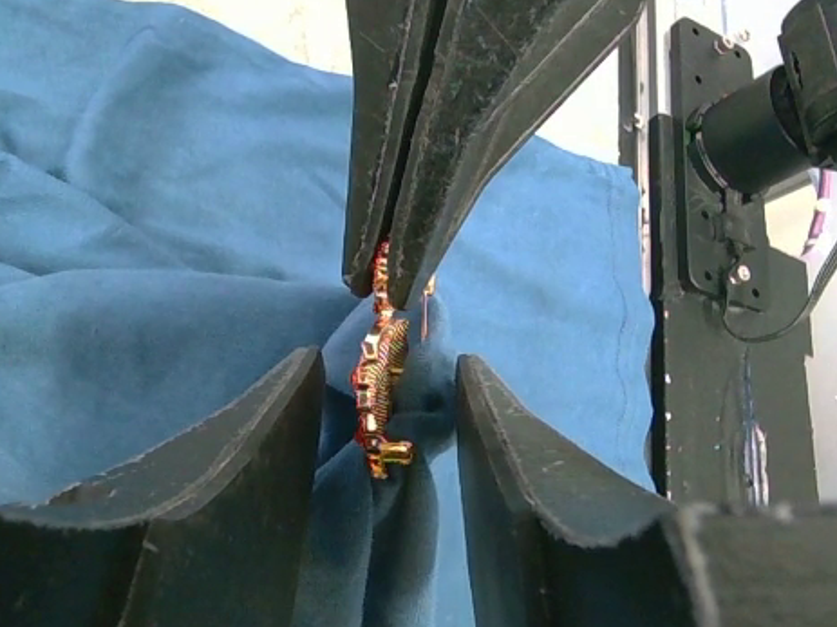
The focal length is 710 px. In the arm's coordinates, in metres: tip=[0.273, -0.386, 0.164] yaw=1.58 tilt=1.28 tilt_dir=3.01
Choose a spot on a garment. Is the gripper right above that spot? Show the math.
Garment: at (138, 170)
Going straight down, the gripper lands at: (387, 368)
Offset right in the picture ≈ -0.053 m
Offset up in the picture ≈ 0.105 m
Picture right, in the arm's axes = (cos(yaw), sin(yaw)) = (cos(1.58), sin(1.58)) = (-0.009, 1.000)
Picture up, in the arm's axes = (-sin(yaw), cos(yaw)) = (-1.000, -0.009)
Move = offset right · picture right + offset up · picture up = -0.053 · (-0.009, 1.000) + 0.105 · (-1.000, -0.009) = (-0.105, -0.054) m
Goal = tip + move = (0.273, -0.386) + (-0.105, -0.054) = (0.168, -0.440) m
Distance to move = √((-0.105)² + (-0.054)²) = 0.118 m
Lined up (within 0.02 m)? 0.118 ≥ 0.02, so no
